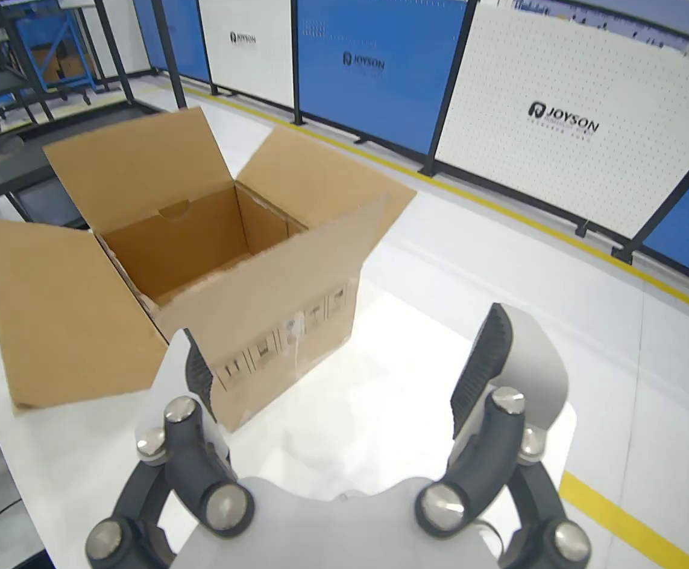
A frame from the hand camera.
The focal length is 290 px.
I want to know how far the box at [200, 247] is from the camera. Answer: around 0.5 m
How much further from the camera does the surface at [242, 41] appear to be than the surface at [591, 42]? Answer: around 1.3 m
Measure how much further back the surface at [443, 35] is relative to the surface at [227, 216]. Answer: around 1.3 m
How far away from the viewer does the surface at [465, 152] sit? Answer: around 2.2 m
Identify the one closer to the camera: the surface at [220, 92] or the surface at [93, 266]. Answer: the surface at [93, 266]
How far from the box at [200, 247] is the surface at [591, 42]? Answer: around 2.2 m
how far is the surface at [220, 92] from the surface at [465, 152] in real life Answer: around 2.9 m
